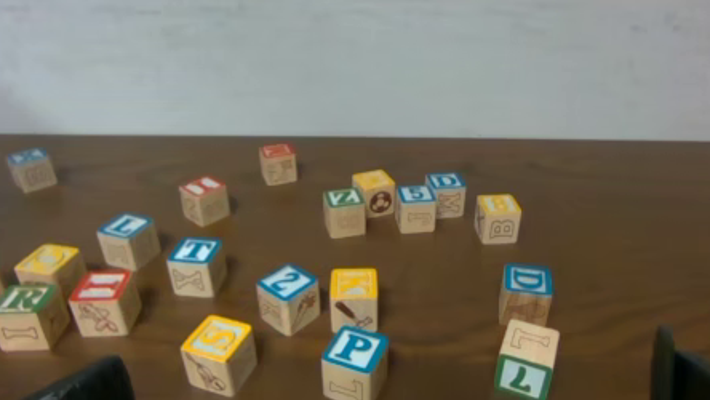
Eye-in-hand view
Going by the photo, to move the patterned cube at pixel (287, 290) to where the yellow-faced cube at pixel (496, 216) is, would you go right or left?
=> right
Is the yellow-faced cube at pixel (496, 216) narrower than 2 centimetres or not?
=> no
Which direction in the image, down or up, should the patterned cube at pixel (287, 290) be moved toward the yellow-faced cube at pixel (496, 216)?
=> up
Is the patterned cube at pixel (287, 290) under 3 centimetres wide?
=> no
